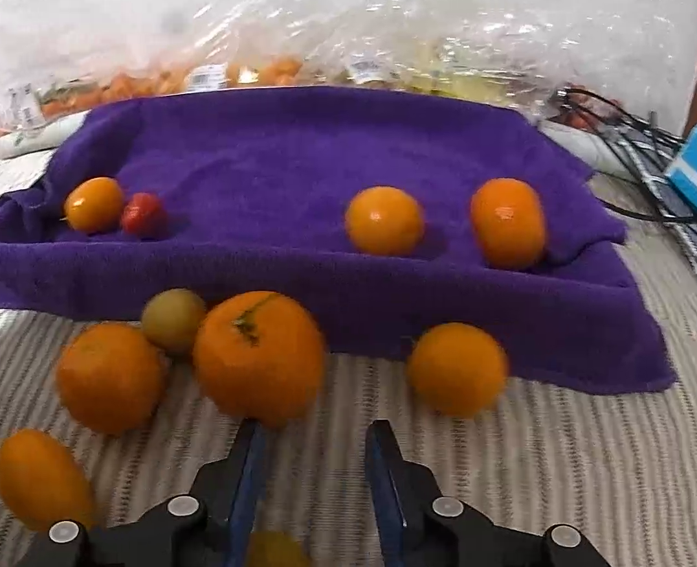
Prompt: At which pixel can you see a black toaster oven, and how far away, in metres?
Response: I can't find the black toaster oven in this picture.

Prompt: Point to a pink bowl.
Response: No pink bowl in view, so I can't say.

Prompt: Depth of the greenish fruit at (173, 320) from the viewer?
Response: Looks like 0.134m.

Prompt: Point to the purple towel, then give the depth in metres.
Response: (295, 148), 0.271m

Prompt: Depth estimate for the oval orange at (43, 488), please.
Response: About 0.083m.

